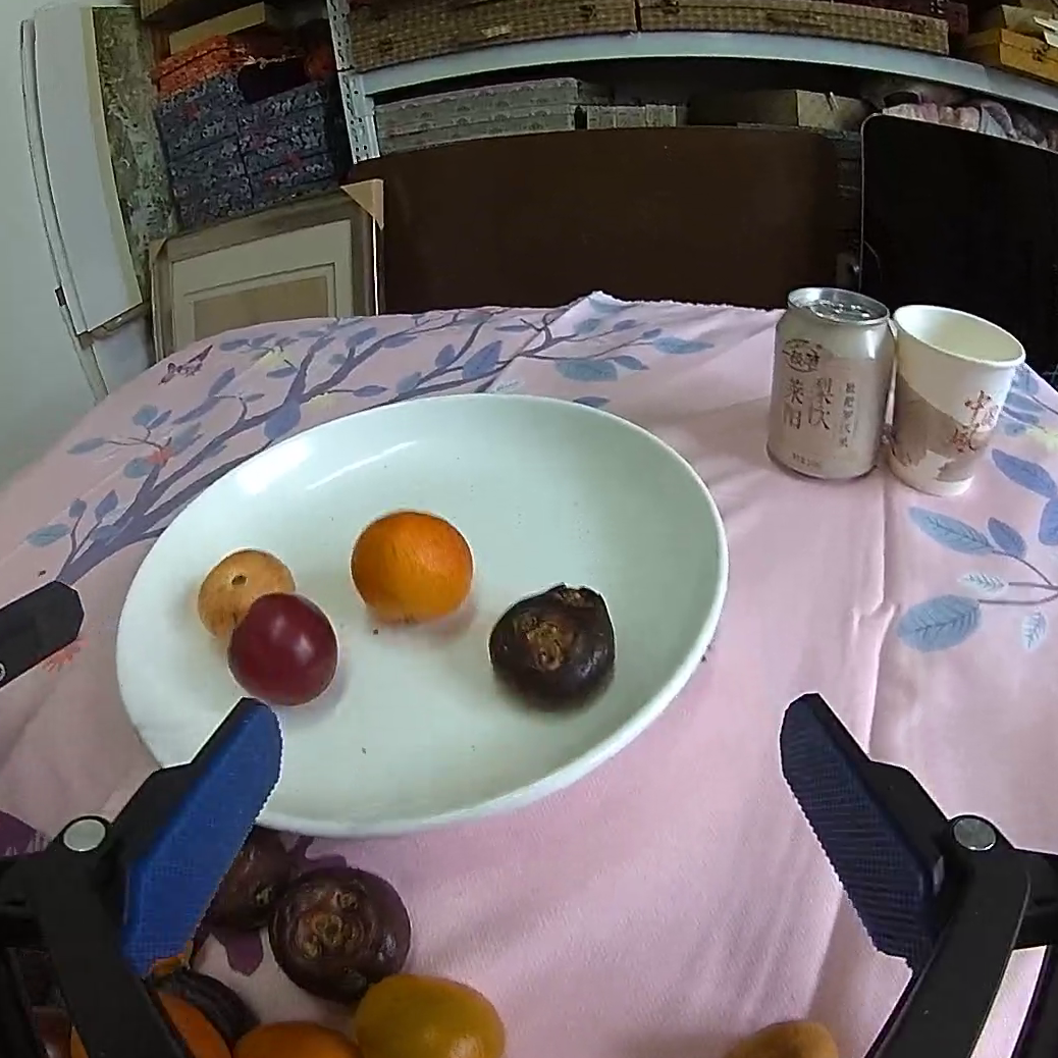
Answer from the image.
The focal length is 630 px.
**Question:** To reach the dark brown fruit @ <552, 645> starting at the red fruit @ <282, 648>, which would be the wrong way to move in the image, right or left?
[a] right
[b] left
**Answer:** [b]

**Question:** To slide the drink can @ <831, 383> to the nearest side edge of the photo, which way should it move, right or left?
[a] left
[b] right
**Answer:** [b]

**Question:** From the camera's view, can you rule out the red fruit @ <282, 648> being to the left of the dark brown fruit @ <552, 645>?
[a] no
[b] yes
**Answer:** [a]

**Question:** If the camera swivels sideways, in which direction, left or right, is the drink can @ <831, 383> lost before it is ever centred?
[a] right
[b] left
**Answer:** [b]

